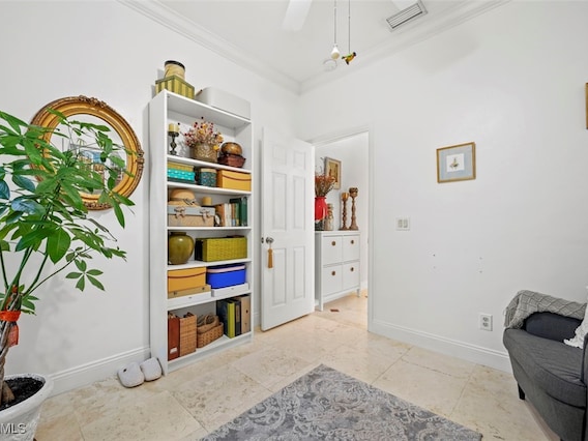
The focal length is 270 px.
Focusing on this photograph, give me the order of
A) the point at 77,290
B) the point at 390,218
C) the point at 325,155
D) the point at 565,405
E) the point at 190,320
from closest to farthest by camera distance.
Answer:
the point at 565,405 < the point at 77,290 < the point at 190,320 < the point at 390,218 < the point at 325,155

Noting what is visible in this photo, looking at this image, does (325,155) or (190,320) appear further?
(325,155)

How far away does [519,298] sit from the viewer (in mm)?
1829

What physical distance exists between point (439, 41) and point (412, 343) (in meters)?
2.66

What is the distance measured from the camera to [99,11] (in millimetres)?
1936

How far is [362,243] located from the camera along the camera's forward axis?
4487mm

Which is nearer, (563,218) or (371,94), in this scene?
(563,218)

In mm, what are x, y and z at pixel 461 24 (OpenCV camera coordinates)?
(1372, -1615, 2304)

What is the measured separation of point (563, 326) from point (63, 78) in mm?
3462

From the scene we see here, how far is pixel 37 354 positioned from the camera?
1678 mm

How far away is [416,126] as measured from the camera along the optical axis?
2.53 metres

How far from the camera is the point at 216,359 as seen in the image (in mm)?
2214

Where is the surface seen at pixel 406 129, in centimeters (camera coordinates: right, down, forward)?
(104, -84, 259)

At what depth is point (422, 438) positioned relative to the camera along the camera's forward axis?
4.65 feet

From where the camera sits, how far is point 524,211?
2033 mm

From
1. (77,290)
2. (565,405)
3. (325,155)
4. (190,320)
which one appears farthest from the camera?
(325,155)

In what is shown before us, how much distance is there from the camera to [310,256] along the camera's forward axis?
332 cm

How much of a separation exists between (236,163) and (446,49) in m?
2.06

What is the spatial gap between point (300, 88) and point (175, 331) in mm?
3018

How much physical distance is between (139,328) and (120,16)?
2394mm

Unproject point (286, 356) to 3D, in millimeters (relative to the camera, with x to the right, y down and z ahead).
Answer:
(-68, 1129, 2276)

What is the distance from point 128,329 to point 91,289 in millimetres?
420

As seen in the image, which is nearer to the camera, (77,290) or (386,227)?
(77,290)
